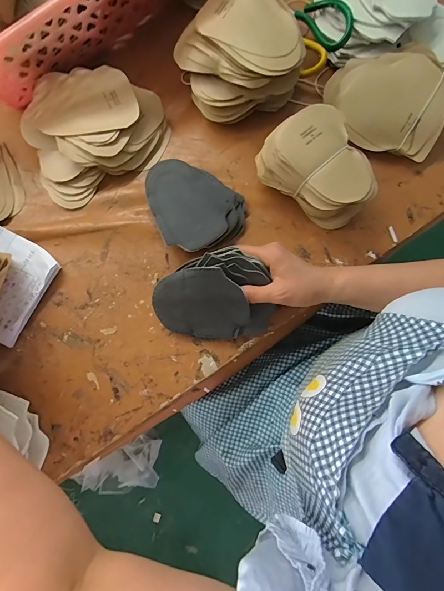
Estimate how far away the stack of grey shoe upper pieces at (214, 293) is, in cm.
39.7
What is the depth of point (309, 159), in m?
0.396
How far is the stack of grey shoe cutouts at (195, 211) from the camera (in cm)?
44.9
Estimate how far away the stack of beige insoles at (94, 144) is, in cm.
46.2
